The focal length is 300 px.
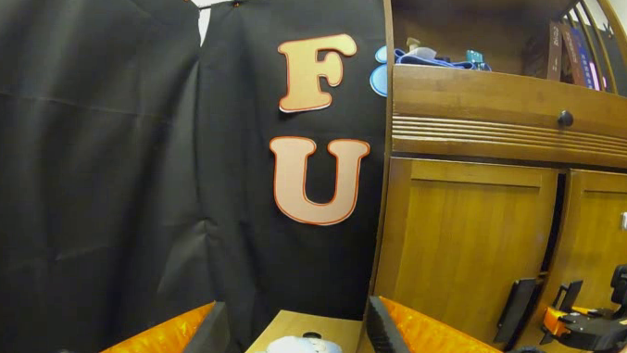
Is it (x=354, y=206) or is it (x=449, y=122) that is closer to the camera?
(x=449, y=122)

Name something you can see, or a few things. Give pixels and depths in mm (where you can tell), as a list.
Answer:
- wooden shoe cabinet (511,137): 295 mm
- knob (565,119)

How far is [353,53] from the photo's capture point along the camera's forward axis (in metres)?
0.925

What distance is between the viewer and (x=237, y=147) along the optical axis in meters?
0.981

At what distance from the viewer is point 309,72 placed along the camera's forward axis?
0.947 m

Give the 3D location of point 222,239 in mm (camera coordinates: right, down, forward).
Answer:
(-306, 245, 952)

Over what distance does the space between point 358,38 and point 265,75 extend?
36.3 centimetres

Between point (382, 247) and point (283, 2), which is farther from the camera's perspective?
point (283, 2)

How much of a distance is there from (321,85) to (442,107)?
68.9 cm

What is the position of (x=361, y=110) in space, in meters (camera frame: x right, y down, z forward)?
(0.157, -0.240, 0.926)

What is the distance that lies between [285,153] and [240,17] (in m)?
0.646

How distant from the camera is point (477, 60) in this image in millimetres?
531

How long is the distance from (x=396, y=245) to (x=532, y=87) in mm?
286

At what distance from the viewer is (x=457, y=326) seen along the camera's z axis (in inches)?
12.92

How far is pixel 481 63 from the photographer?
49.8cm

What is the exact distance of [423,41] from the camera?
25.73 inches

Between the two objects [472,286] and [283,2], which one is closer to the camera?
[472,286]

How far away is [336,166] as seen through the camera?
942mm
